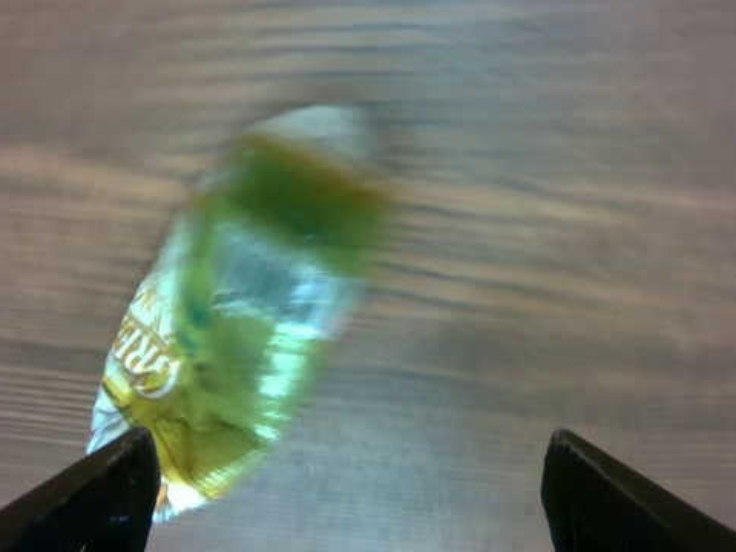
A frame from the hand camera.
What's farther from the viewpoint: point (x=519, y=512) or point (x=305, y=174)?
Point (x=519, y=512) is farther.

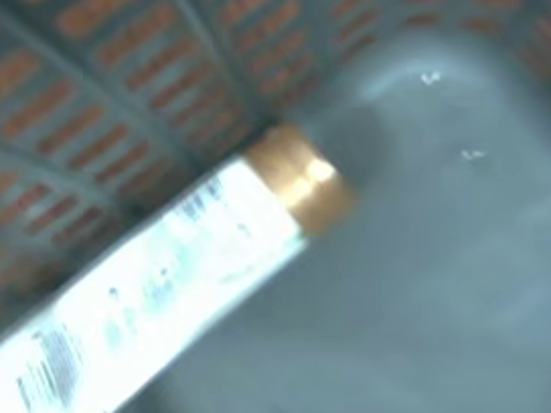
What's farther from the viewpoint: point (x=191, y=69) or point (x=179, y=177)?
Point (x=179, y=177) is farther.

